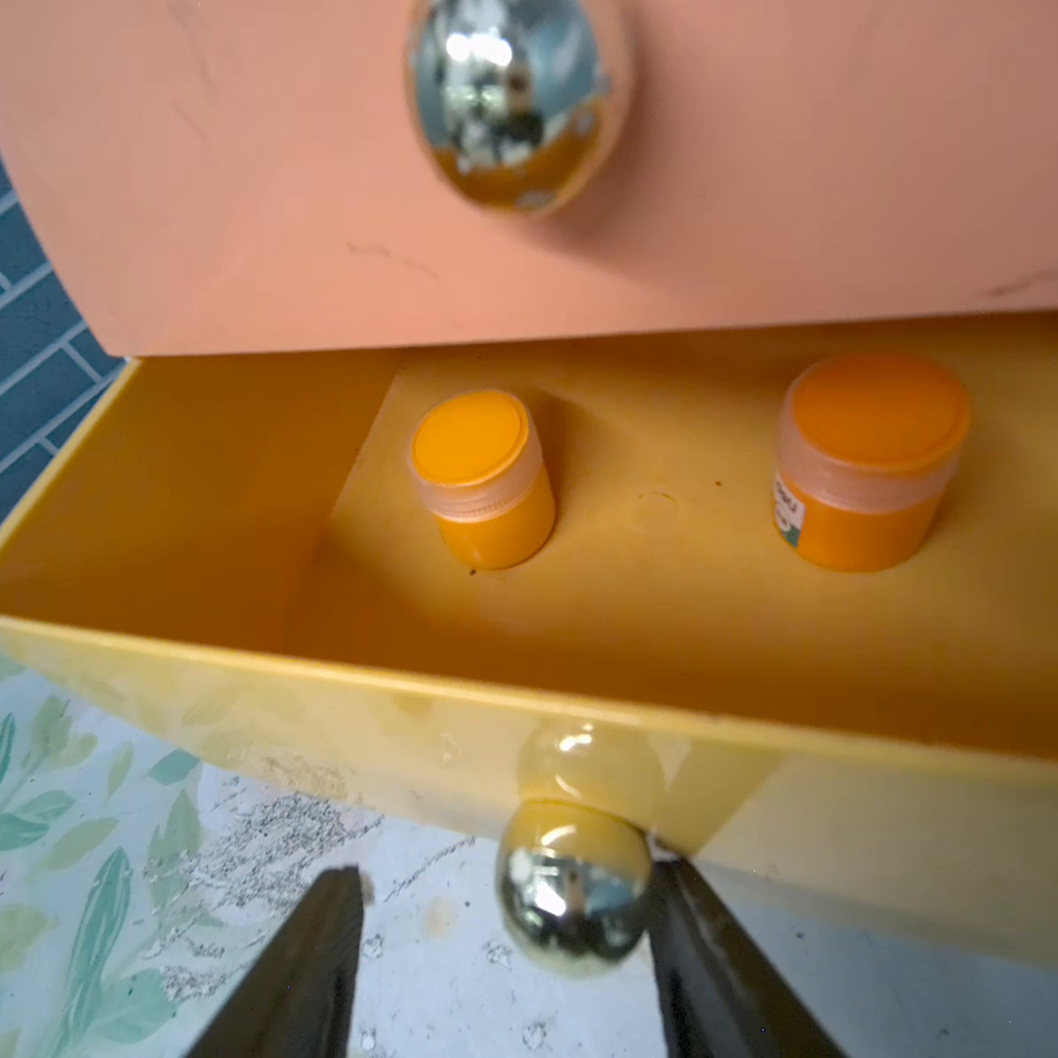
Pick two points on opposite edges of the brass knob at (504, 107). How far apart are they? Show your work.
True size ≈ 2.1 cm
Edge pixels: (411, 107), (628, 107)
Apparent size = 628 − 411 = 217 px
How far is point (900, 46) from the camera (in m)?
0.053
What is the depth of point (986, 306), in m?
0.067
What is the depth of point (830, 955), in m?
0.183
